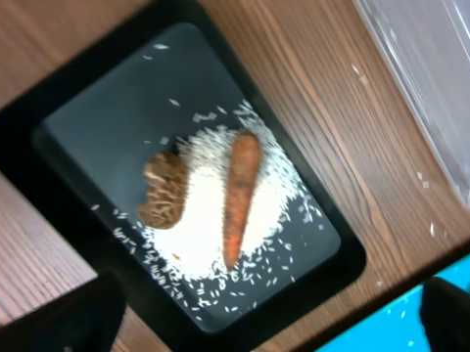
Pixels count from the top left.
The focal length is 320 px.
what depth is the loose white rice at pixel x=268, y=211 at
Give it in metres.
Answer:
0.293 metres
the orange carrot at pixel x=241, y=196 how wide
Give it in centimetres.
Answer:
2.1 centimetres
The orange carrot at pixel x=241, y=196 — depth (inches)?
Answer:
10.4 inches
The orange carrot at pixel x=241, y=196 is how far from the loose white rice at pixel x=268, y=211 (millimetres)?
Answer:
40 millimetres
